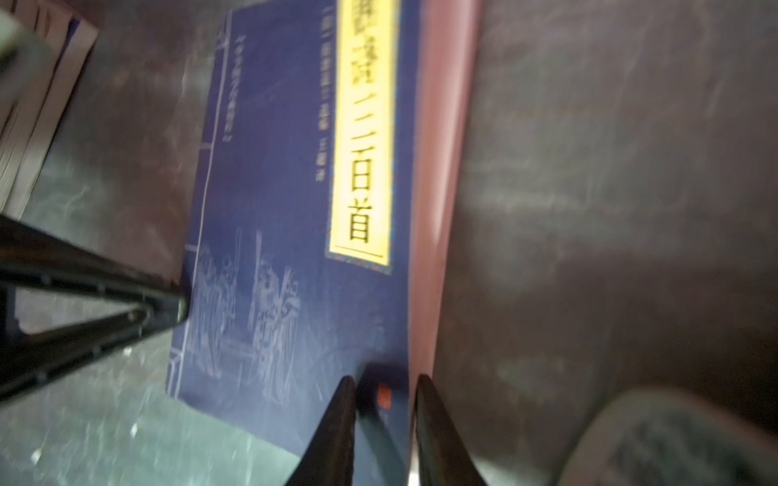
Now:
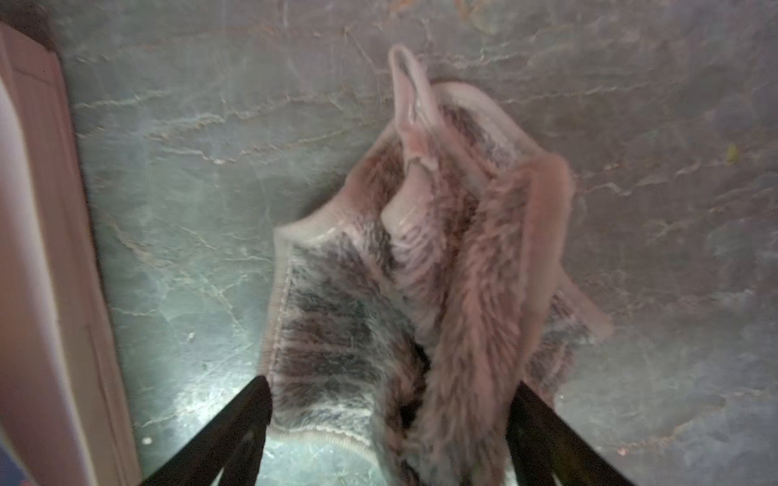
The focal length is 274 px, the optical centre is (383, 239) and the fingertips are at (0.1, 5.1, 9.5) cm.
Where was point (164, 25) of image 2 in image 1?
[543, 96]
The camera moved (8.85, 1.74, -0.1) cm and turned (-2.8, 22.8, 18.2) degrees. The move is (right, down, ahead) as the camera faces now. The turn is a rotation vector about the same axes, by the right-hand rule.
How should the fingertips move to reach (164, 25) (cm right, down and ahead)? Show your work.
Match in image 1: (543, 96)
Lens distortion: small
With the camera's turn undone = (543, 96) rotated by (2.8, -22.8, -18.2) degrees = (375, 71)
Disparity in x = 375 − 164 = 211 px
Pixels from centre = 375 − 383 = -8 px
Depth = (focal length × move right − pixels from centre × move ahead) / disparity = (274 × 8.85 − (-8) × (-0.1)) / 211 = (2424.9 − 0.8) / 211 = 2424.1 / 211 = 11.5 cm
Right of the camera ≈ -9.3 cm
Down from the camera ≈ -8.4 cm
Offset = (right, down, depth) − fingertips = (-9.3, -8.4, 11.5) − (0.1, 5.1, 9.5) = (-9.4, -13.5, 2.0) cm
Between the fingers? no
